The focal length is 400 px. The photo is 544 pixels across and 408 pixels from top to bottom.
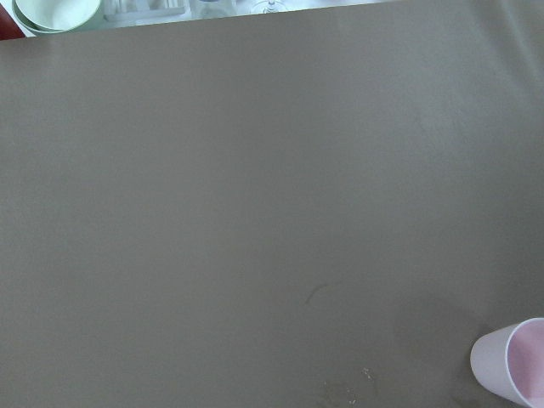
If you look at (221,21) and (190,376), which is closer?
(190,376)

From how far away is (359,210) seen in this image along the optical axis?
453 millimetres

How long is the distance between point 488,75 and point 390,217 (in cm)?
24.5

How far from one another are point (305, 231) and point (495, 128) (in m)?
0.275

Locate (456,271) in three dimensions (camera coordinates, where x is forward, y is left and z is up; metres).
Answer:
(0.434, -0.202, -0.072)

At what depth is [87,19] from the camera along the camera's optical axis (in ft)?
1.968

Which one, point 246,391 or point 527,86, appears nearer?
point 246,391

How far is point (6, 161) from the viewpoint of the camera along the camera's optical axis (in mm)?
459

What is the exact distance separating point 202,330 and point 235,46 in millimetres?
357

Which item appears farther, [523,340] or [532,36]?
[532,36]

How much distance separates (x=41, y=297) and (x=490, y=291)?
18.80 inches

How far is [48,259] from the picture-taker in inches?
16.72

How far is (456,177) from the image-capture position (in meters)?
0.469

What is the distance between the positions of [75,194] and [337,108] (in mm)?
328

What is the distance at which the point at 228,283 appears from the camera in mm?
422

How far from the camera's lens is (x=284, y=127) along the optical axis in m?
0.484

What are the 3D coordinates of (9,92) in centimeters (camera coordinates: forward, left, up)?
(48.9, 32.6, 14.2)

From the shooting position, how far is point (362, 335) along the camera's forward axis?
41.0 cm

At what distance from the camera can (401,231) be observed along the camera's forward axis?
44.6 cm

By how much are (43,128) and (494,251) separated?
0.543 meters

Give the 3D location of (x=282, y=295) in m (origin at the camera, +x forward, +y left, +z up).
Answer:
(0.420, -0.011, -0.095)
